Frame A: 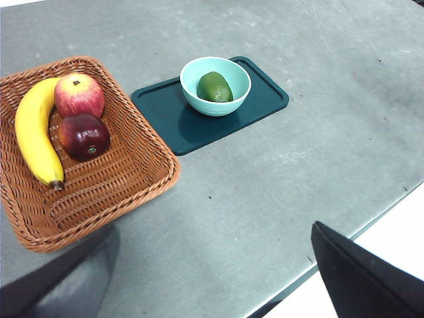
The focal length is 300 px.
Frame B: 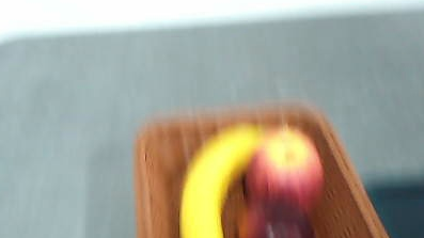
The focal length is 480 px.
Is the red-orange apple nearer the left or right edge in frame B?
right
